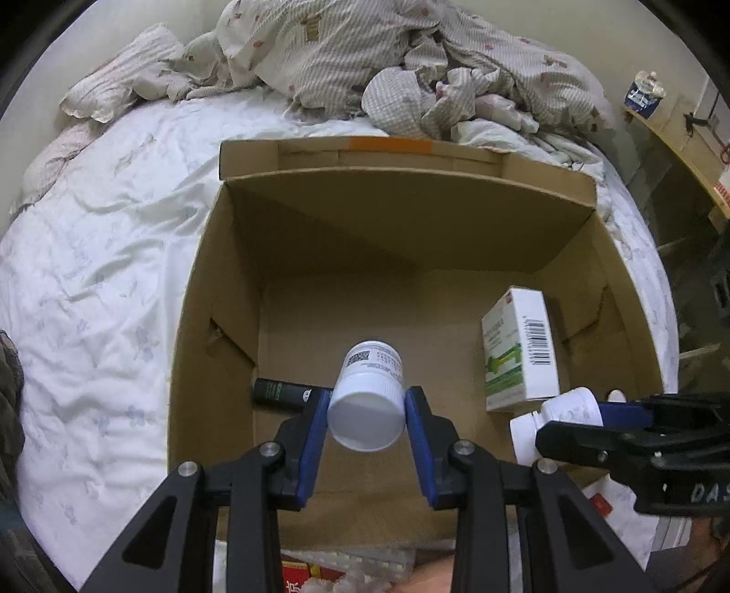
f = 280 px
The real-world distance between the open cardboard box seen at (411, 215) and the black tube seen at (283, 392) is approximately 6 inches.
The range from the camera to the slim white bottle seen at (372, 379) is 5 inches.
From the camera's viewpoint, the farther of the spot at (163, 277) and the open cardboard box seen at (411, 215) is the spot at (163, 277).
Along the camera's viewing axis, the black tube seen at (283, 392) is 7 inches out.
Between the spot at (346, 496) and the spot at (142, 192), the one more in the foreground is the spot at (346, 496).
